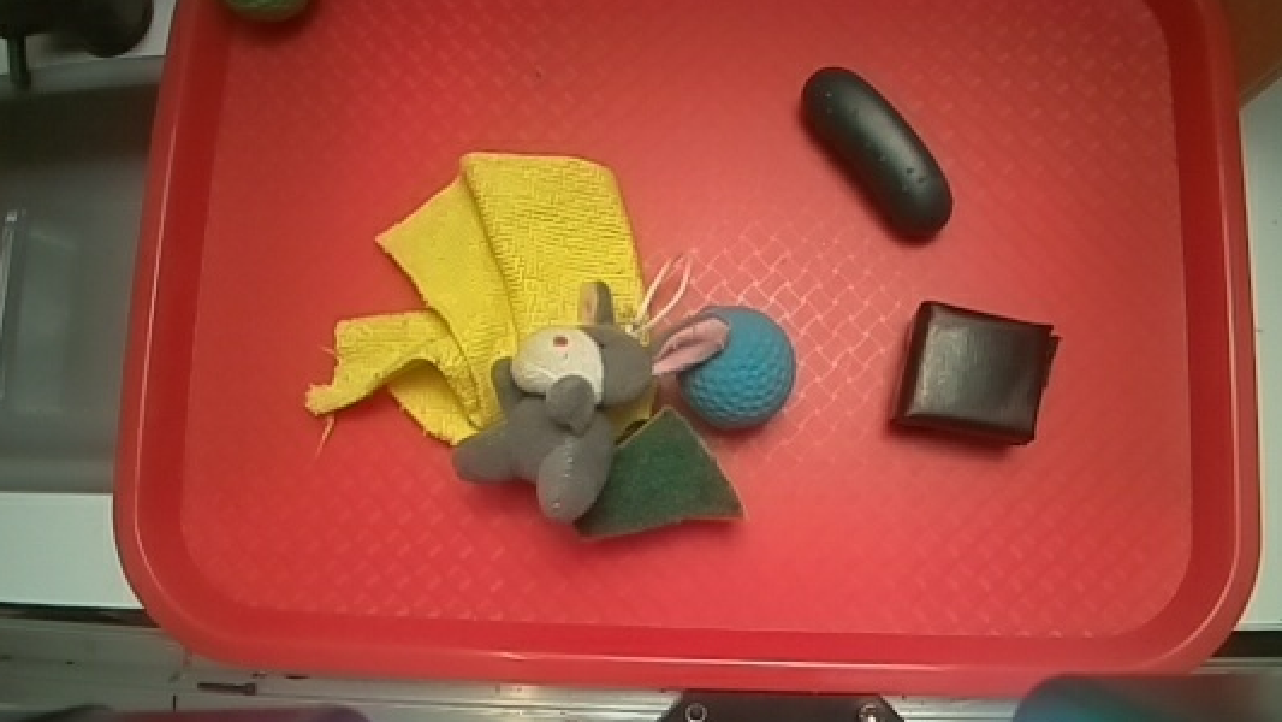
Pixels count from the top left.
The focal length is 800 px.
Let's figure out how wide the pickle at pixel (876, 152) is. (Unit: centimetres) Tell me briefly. Looks like 2.7cm.
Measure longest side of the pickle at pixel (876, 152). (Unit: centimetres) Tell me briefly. 7.2cm, roughly.
